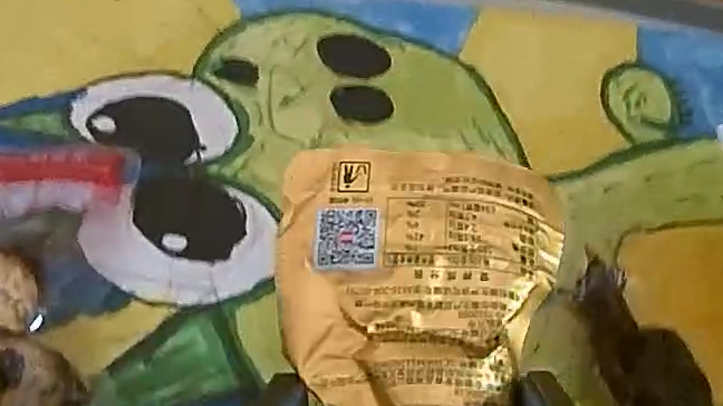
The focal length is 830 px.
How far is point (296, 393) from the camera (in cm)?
12.6
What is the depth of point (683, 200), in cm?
27.3
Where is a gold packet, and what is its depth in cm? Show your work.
Pixel: (414, 267)
Endpoints: (281, 313), (525, 336)
Apparent size = sqrt((525 - 281)^2 + (336 - 313)^2) = 245 px
Real size ≈ 4.6 cm
Depth = focal length * real size / apparent size = 830 * 4.6 / 245 = 15.6 cm
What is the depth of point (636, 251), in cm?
24.9
